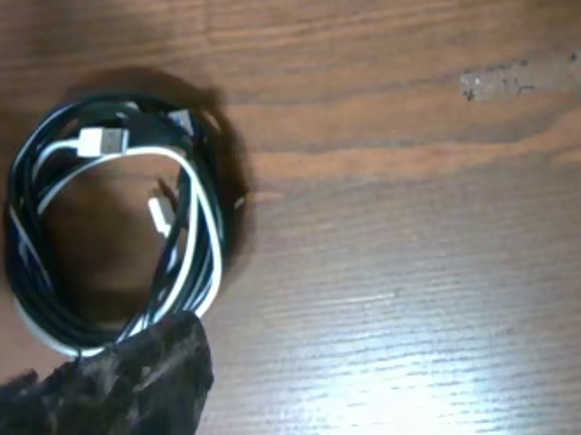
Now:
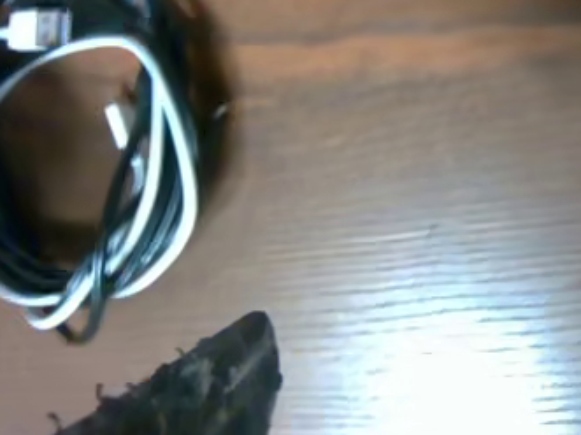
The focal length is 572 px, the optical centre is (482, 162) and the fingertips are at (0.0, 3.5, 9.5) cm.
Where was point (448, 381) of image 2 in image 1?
[410, 410]
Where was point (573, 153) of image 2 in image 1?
[505, 233]
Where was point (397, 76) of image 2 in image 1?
[375, 178]
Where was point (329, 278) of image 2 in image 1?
[318, 331]
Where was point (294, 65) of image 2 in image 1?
[297, 169]
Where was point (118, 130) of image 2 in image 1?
[158, 217]
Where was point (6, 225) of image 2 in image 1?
[55, 291]
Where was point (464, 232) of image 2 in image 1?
[422, 293]
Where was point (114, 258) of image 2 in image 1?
[155, 317]
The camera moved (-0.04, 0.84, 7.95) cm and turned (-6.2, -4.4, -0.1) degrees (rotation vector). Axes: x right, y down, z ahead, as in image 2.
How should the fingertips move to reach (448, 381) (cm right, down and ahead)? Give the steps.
Same point in image 1: (410, 410)
Lens distortion: small
With the camera's turn undone = (410, 410) rotated by (6.2, 4.4, 0.1) degrees = (456, 338)
Disparity in y = 338 - 381 = -43 px
Pixels from centre = 338 - 162 = 176 px
Depth = (focal length × move down - pixels from centre × move ahead) / disparity = (572 × 0.84 - 176 × 7.95) / (-43) = (480.48 - 1399.2) / (-43) = -918.72 / (-43) = 21.4 cm
Right of the camera = (x - centre x) × depth / focal length = (448 - 482) × 21.4 / 572 = -1.3 cm
Down from the camera = (y - centre y) × depth / focal length = (381 - 162) × 21.4 / 572 = 8.2 cm
From the fingertips = (right, down, depth) - fingertips = (-1.3, 8.2, 21.4) - (0.0, 3.5, 9.5) = (-1.3, 4.7, 11.9) cm
If I closed now, would that point be between the fingertips? no
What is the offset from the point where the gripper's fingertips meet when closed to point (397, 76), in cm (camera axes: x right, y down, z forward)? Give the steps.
Same point in image 1: (375, 178)
Lens distortion: small
With the camera's turn undone = (375, 178) rotated by (6.2, 4.4, 0.1) degrees = (420, 116)
Disparity in y = 116 - 76 = 40 px
Pixels from centre = 116 - 162 = -46 px
Depth = (focal length × move down - pixels from centre × move ahead) / disparity = (572 × 0.84 - (-46) × 7.95) / 40 = (480.48 - (-365.7)) / 40 = 846.18 / 40 = 21.2 cm
Right of the camera = (x - centre x) × depth / focal length = (397 - 482) × 21.2 / 572 = -3.2 cm
Down from the camera = (y - centre y) × depth / focal length = (76 - 162) × 21.2 / 572 = -3.2 cm
From the fingertips = (right, down, depth) - fingertips = (-3.2, -3.2, 21.2) - (0.0, 3.5, 9.5) = (-3.2, -6.7, 11.7) cm
If I closed now, would that point be between the fingertips? no
